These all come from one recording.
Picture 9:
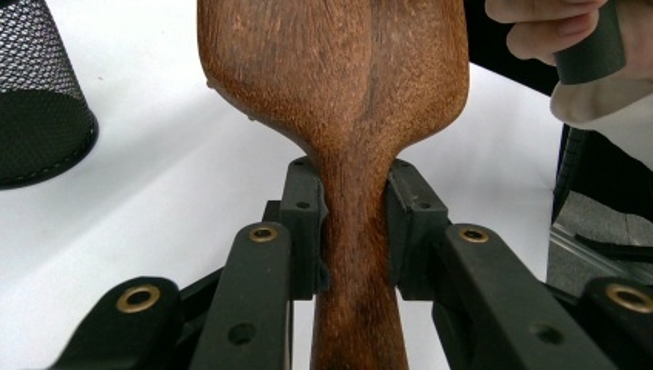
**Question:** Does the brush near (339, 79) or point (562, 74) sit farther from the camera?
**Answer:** Point (562, 74), by depth.

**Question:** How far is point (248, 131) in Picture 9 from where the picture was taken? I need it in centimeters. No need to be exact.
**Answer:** Roughly 25cm.

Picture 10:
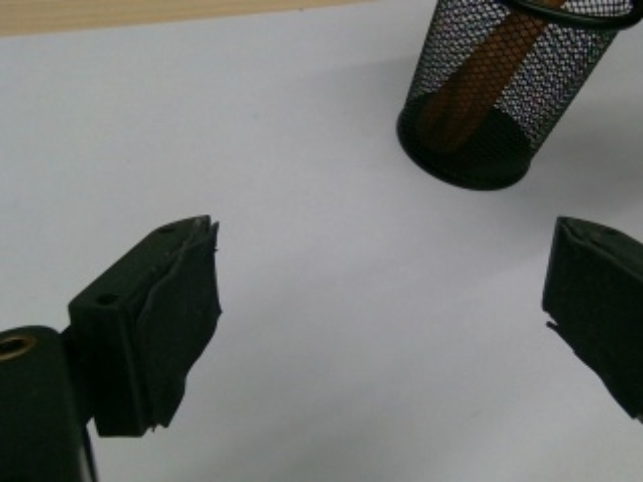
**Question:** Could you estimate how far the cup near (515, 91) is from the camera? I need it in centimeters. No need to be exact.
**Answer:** I'd say 19cm.

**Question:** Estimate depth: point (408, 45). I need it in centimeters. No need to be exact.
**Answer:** Roughly 32cm from the viewpoint.

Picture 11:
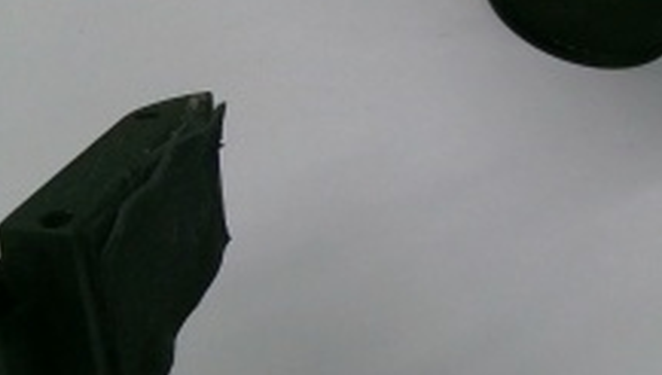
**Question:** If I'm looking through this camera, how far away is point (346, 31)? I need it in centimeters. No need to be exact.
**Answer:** Estimated at 24cm.

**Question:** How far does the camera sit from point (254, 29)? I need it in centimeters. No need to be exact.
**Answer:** 23cm, roughly.

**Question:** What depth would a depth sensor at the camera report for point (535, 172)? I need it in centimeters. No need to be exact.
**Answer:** Close to 21cm.

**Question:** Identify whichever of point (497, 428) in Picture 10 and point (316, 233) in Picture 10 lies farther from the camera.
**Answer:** point (316, 233) in Picture 10

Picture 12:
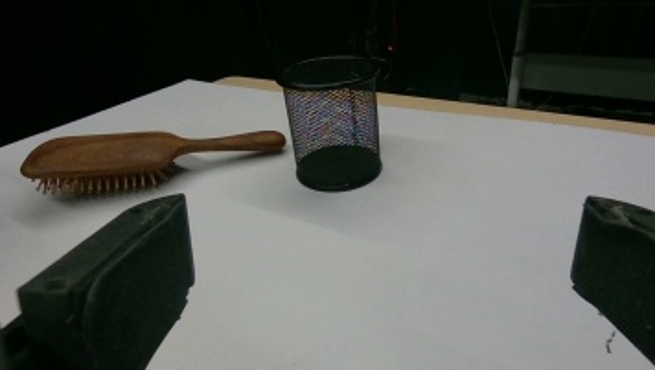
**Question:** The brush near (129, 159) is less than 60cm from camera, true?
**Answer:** Yes.

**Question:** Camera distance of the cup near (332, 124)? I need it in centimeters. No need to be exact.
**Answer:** About 32cm.

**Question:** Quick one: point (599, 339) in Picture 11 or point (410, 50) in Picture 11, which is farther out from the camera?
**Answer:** The farther one is point (410, 50) in Picture 11.

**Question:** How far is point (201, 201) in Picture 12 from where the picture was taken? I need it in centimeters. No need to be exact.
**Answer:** Approximately 37cm.

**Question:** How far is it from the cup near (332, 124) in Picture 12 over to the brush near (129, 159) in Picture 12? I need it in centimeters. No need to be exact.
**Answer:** They're about 19cm apart.

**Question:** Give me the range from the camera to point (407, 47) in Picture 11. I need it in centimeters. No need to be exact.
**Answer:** About 23cm.

